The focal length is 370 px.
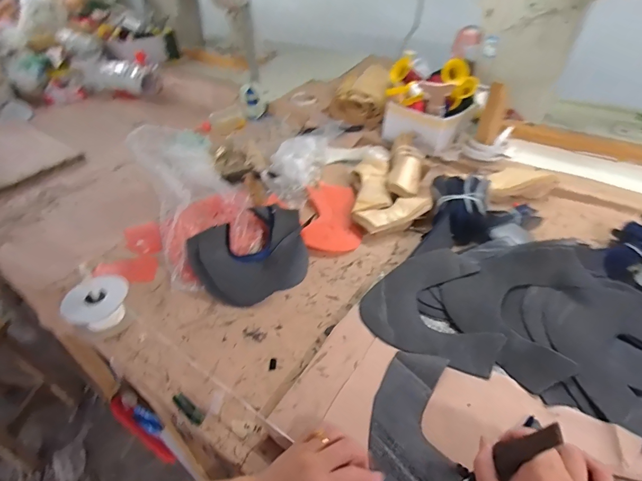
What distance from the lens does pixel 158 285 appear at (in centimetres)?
63.2

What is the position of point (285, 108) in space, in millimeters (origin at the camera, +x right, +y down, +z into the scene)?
(-101, -378, 1061)

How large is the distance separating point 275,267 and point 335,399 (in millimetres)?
242

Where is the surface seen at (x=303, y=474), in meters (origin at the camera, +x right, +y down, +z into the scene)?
(-0.017, 0.234, 0.371)

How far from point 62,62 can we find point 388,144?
112.9cm

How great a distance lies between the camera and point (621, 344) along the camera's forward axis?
19.21 inches

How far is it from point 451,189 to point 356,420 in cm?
45.8

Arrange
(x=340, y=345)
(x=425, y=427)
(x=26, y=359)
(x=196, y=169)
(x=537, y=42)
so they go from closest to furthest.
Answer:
(x=425, y=427) < (x=340, y=345) < (x=196, y=169) < (x=537, y=42) < (x=26, y=359)

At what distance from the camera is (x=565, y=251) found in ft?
1.783

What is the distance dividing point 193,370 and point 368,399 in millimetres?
245

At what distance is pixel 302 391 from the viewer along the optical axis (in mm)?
472

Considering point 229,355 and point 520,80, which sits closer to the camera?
point 229,355

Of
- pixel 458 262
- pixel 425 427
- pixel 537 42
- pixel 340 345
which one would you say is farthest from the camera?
pixel 537 42

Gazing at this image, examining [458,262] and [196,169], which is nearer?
[458,262]

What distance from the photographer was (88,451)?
109.1cm

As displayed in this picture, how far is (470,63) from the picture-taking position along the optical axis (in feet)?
3.220

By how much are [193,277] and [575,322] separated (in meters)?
0.572

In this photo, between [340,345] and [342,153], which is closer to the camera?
[340,345]

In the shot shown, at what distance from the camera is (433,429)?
0.435 metres

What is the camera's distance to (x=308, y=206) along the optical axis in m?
0.767

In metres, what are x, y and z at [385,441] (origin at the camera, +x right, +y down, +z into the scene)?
(0.074, 0.229, 0.423)

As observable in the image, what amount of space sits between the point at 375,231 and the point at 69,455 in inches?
44.67

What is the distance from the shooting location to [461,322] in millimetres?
536
